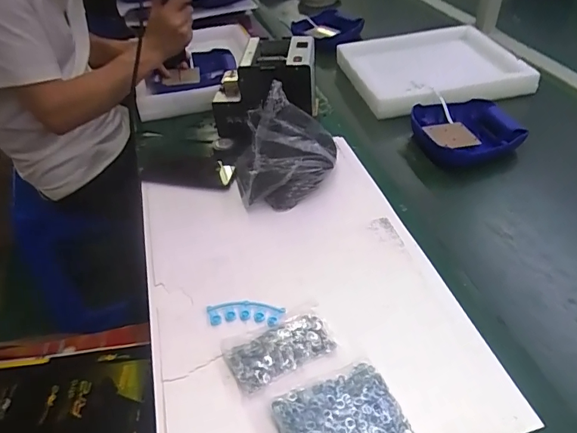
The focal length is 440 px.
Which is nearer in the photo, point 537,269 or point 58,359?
point 537,269

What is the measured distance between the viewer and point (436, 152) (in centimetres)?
73.9

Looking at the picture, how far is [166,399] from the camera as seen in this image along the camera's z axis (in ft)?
1.62

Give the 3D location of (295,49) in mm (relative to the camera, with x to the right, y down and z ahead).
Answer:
(12, -296, 776)

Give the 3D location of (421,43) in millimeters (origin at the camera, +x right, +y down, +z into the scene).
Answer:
(293, -382, 967)

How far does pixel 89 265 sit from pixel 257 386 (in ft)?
4.46

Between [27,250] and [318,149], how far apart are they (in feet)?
4.73

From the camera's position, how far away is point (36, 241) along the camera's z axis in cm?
160.3

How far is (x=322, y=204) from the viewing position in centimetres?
68.3

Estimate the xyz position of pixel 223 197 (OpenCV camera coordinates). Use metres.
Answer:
(-0.109, -0.032, 0.731)

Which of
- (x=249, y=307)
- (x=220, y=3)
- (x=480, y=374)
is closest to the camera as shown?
(x=480, y=374)

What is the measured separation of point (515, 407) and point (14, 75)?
0.90 m

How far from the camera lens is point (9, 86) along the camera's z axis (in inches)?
30.23

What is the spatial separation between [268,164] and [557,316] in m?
0.45

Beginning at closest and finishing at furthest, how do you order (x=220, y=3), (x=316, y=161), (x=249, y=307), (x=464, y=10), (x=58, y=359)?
(x=249, y=307)
(x=316, y=161)
(x=58, y=359)
(x=220, y=3)
(x=464, y=10)

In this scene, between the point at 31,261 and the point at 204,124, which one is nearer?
the point at 204,124

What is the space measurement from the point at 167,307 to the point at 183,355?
8.9cm

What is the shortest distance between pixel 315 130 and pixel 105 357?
25.89 inches

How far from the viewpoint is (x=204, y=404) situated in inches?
19.12

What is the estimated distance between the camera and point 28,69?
30.08 inches

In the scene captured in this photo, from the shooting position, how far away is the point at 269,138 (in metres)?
0.69

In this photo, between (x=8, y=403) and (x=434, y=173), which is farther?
(x=8, y=403)

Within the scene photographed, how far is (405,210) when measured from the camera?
2.223 feet
